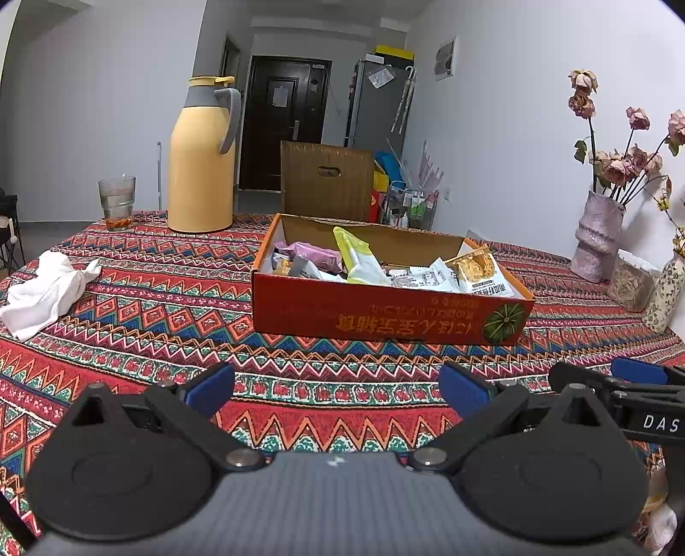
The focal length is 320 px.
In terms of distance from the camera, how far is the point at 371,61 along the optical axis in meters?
2.488

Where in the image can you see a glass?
(116, 204)

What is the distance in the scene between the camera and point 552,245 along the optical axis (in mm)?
1003

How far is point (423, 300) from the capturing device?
314mm

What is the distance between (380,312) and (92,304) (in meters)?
0.347

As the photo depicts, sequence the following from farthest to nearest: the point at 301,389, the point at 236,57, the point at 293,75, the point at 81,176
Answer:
1. the point at 293,75
2. the point at 236,57
3. the point at 81,176
4. the point at 301,389

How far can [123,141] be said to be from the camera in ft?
7.088

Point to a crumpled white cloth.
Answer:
(47, 291)

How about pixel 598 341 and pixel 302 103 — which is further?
pixel 302 103

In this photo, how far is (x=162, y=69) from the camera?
6.348 ft

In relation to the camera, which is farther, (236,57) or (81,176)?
(236,57)

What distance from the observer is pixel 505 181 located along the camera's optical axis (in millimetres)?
1311

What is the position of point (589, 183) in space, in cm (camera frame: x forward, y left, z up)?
(79.2, -85.0, 34.5)

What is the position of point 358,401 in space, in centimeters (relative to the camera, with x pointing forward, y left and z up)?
(25.7, -1.8, -9.8)

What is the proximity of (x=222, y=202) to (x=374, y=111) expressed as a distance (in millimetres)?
2679

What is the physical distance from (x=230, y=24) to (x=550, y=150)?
3420 millimetres

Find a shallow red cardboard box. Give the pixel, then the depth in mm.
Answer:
(385, 317), 322 mm

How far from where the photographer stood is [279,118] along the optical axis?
420.6cm

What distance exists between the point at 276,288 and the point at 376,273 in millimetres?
108

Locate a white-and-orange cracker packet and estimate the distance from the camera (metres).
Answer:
[476,268], 0.355 metres

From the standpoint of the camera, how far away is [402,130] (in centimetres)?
282.8

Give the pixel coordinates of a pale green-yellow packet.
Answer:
[356, 256]

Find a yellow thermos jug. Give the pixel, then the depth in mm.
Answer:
(202, 159), 513 mm
